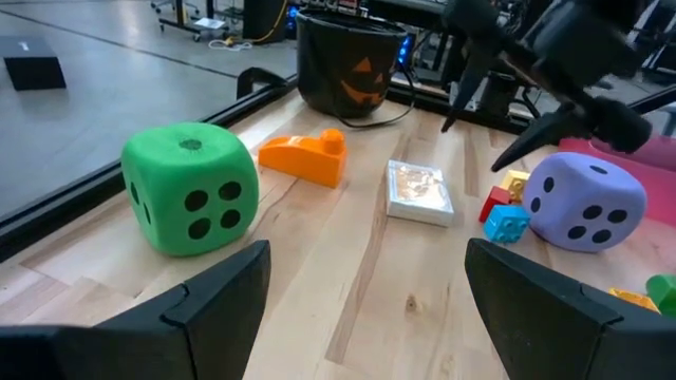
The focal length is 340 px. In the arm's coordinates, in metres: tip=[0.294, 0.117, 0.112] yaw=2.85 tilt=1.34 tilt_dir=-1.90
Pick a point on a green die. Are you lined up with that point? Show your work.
Green die: pixel (188, 168)
Going straight down, the gripper lands: below the picture
Error right in the picture: about -0.105 m
Error up in the picture: about 0.117 m
Picture right, in the arm's axes = (cos(yaw), sin(yaw)) = (cos(2.85), sin(2.85)) = (-0.958, 0.287)
Picture up, in the arm's axes = (-sin(yaw), cos(yaw)) = (-0.287, -0.958)
Move = error right * picture right + error up * picture up = -0.105 * (-0.958, 0.287) + 0.117 * (-0.287, -0.958) = (0.067, -0.142) m
New position = tip + move = (0.294, 0.117) + (0.067, -0.142) = (0.361, -0.025) m
Distance to move = sqrt(0.067^2 + (-0.142)^2) = 0.157 m
Lined up (within 0.02 m)? 0.157 >= 0.02, so no
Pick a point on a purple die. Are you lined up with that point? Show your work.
Purple die: pixel (585, 200)
Going straight down, the gripper lands: below the picture
Error right in the picture: about 0.234 m
Error up in the picture: about 0.183 m
Picture right, in the arm's axes = (cos(yaw), sin(yaw)) = (cos(2.85), sin(2.85)) = (-0.958, 0.287)
Picture up, in the arm's axes = (-sin(yaw), cos(yaw)) = (-0.287, -0.958)
Move = error right * picture right + error up * picture up = 0.234 * (-0.958, 0.287) + 0.183 * (-0.287, -0.958) = (-0.277, -0.108) m
New position = tip + move = (0.294, 0.117) + (-0.277, -0.108) = (0.017, 0.009) m
Distance to move = sqrt((-0.277)^2 + (-0.108)^2) = 0.297 m
Lined up (within 0.02 m)? 0.297 >= 0.02, so no
